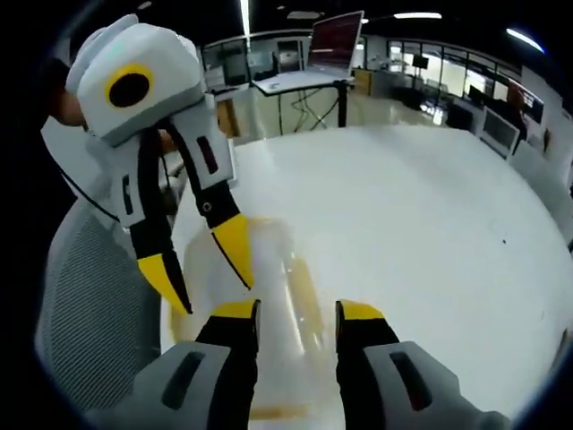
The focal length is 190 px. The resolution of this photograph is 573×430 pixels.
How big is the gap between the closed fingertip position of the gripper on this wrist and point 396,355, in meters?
0.084

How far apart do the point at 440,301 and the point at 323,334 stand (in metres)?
0.149

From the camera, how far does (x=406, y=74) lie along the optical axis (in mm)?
3091

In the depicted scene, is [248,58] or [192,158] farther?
[248,58]

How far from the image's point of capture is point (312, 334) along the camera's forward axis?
167mm

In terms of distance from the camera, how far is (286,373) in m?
0.140

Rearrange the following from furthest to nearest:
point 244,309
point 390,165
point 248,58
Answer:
point 248,58 → point 390,165 → point 244,309

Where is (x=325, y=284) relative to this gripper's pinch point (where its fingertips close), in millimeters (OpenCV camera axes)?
(24, 20, 77)

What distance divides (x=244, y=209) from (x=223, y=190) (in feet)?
0.653

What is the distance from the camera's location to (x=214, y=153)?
0.342ft

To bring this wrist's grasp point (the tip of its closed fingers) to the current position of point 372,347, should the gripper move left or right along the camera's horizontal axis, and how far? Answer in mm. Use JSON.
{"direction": "right", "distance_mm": 18}

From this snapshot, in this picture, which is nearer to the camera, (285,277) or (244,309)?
(244,309)

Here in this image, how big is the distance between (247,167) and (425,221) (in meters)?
0.356

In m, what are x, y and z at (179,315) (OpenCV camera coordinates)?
(-0.145, 0.124, 0.184)

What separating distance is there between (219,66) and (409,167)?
498.0 centimetres

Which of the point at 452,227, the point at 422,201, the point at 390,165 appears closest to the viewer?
the point at 452,227

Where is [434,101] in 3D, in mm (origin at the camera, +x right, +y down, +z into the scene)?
(3390, -2812, 2974)

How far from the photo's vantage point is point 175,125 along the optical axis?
0.310 ft

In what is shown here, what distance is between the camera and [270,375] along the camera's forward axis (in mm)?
138

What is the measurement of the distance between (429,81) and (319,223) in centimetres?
528.6

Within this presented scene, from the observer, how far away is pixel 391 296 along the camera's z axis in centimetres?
18.2

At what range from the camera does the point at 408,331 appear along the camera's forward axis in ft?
0.491

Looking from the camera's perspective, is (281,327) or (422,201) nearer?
(281,327)

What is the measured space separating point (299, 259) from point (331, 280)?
0.158 feet

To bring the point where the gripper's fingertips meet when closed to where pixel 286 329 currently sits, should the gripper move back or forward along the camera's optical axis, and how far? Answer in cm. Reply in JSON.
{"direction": "forward", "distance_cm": 4.6}

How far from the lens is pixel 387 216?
0.860 feet

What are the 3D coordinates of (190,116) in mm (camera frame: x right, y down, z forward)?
(-67, -66, 96)
